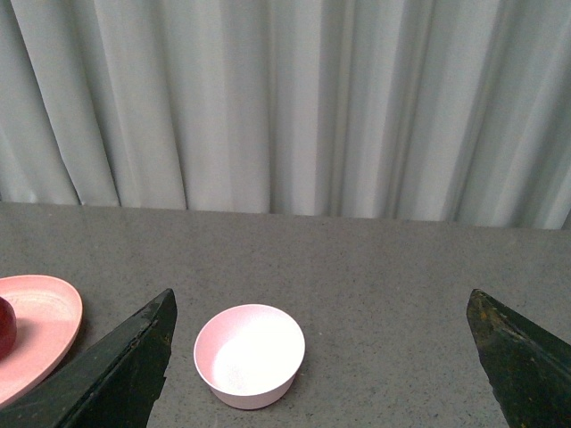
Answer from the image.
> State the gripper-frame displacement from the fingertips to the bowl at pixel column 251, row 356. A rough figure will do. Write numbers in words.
Left: five centimetres / down: twenty-nine centimetres / forward: twenty-one centimetres
